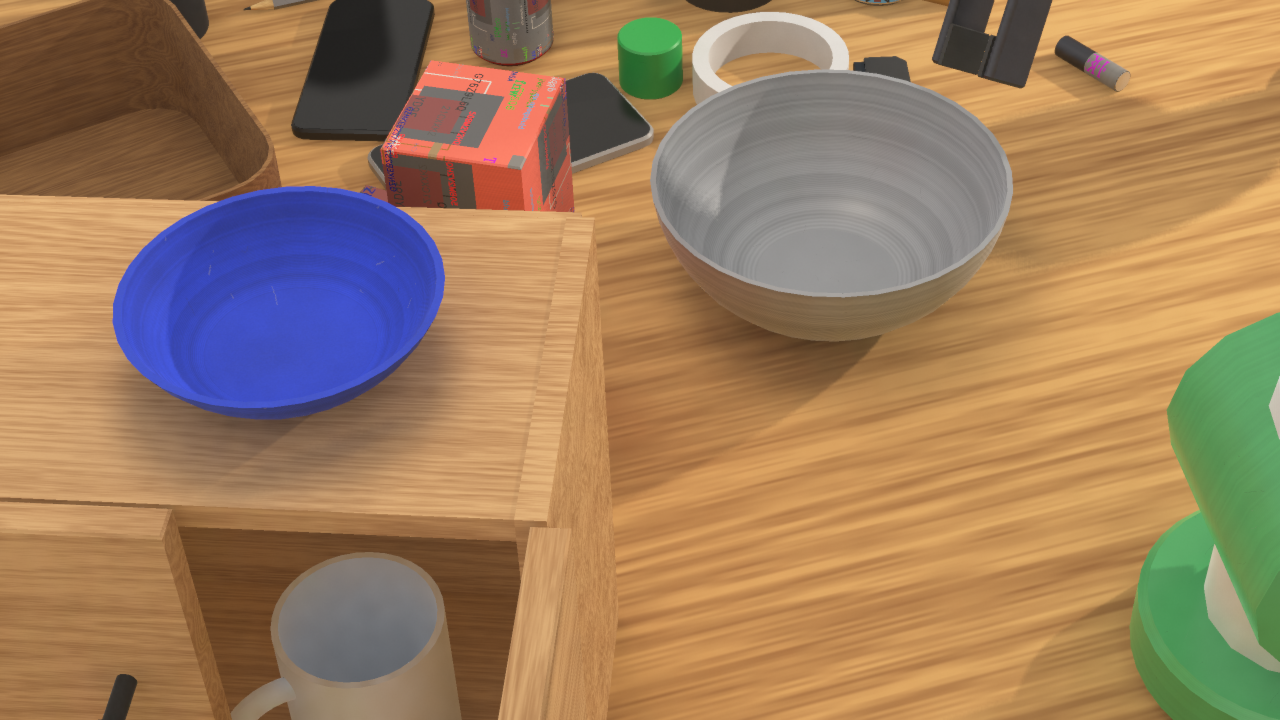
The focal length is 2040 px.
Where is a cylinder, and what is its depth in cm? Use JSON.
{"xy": [650, 58], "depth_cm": 123.8}
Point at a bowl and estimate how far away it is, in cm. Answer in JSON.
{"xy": [830, 201], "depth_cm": 116.8}
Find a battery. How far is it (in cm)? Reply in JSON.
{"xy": [1092, 63], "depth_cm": 125.4}
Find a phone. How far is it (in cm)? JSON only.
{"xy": [363, 69], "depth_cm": 127.9}
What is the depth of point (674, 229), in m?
1.06
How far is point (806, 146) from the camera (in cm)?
116.8
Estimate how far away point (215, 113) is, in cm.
119.5
